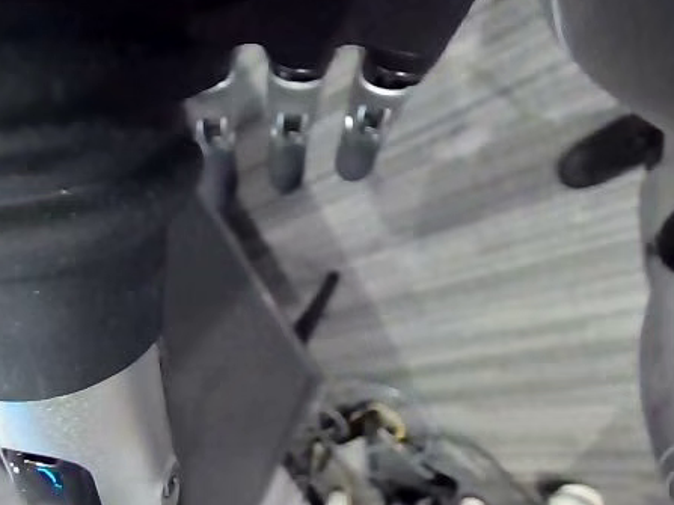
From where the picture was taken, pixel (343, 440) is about 1.038 meters away.
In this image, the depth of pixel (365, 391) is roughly 1.008 meters.
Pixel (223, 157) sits 0.153 meters from the camera.
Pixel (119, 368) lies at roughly 0.070 meters from the camera.
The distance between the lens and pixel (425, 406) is 0.976 meters.
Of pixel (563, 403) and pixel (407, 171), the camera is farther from pixel (563, 403).
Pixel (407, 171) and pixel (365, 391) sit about 0.523 meters from each other.
